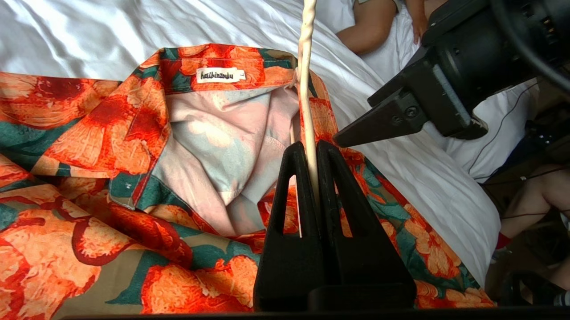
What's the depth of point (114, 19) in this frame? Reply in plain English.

35.8 cm from the camera.

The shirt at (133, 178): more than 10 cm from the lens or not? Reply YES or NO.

YES

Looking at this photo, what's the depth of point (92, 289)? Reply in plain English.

About 17.3 cm from the camera.

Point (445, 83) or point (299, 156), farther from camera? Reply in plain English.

Point (445, 83) is further.

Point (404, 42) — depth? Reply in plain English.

Roughly 114.4 cm from the viewpoint.

